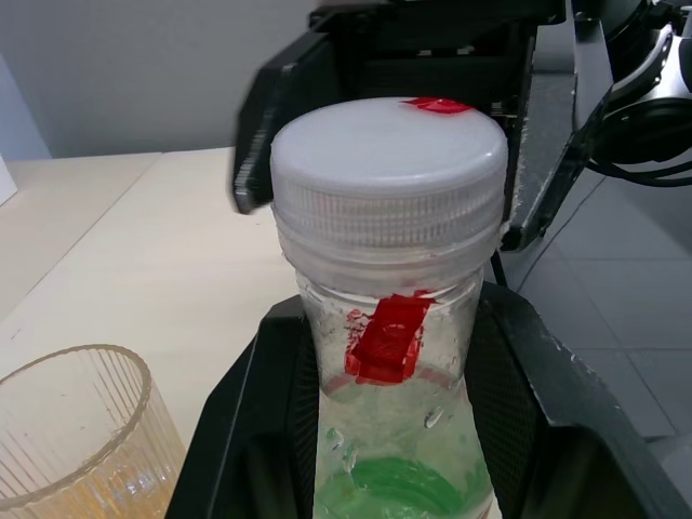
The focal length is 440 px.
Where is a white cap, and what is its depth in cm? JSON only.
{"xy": [390, 184], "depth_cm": 5.5}
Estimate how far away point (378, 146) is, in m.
0.062
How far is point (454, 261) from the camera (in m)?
0.061
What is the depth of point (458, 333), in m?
0.073
